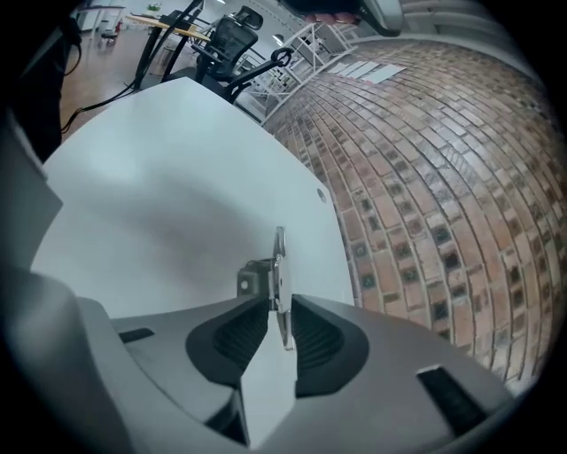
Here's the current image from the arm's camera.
whats closer to the camera the point at column 383, row 229 or the point at column 193, row 166
Tell me briefly. The point at column 193, row 166 sits closer.
Which is farther away in this picture, the point at column 326, row 115 or the point at column 305, row 179? Tell me briefly. The point at column 326, row 115, I'd say.
Is the point at column 248, row 142 at less than 60 centimetres from the camera? Write 1 for yes and 0 for no. 1
What's the z-distance of the point at column 286, row 191 from the camera? Tell me briefly. Maybe 28.6 centimetres.
Let me know the depth of the point at column 230, row 264. Tell me briefly. Roughly 14.6 centimetres.
